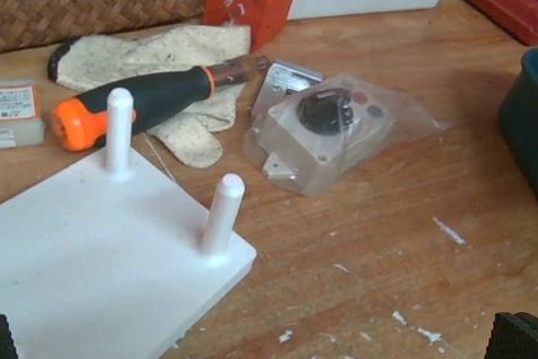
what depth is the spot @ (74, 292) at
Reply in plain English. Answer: The depth at the spot @ (74, 292) is 246 millimeters.
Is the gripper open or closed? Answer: Open
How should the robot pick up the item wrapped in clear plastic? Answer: Grip it gently around its solid body rather than by the loose plastic, which could slip or tear.
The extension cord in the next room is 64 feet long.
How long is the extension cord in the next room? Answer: 64 feet
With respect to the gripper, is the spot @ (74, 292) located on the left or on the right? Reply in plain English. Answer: Compared with the jaws, the spot @ (74, 292) is off to the left.
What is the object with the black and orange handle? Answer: A screwdriver
